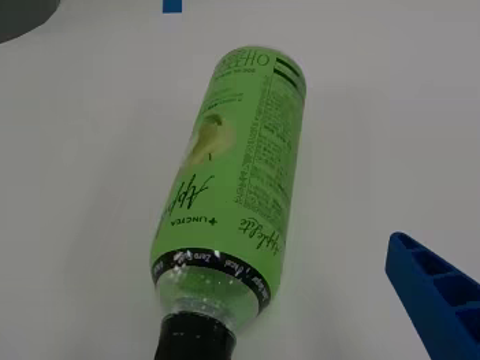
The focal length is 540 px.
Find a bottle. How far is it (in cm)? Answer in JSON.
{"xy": [219, 245], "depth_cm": 23.0}
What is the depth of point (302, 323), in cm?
26.4
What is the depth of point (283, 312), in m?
0.269
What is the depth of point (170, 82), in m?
0.422
